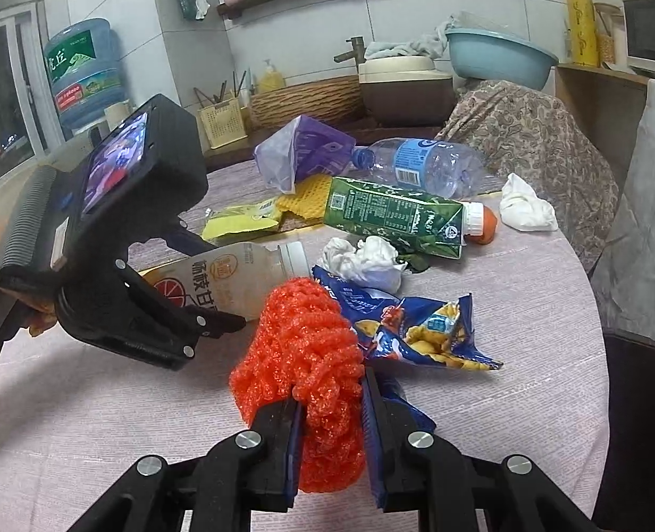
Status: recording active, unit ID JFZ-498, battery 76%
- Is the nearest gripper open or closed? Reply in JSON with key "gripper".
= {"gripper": "open"}
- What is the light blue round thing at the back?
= A plastic basin
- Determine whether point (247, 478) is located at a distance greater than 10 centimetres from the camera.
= no
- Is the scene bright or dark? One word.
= Bright
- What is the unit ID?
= JFZ-498
